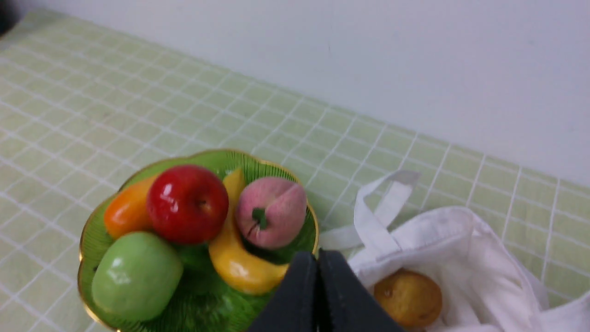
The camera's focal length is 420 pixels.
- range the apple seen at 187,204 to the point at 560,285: 41.3 cm.
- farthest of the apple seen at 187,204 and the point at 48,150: The point at 48,150.
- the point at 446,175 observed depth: 58.1 cm.
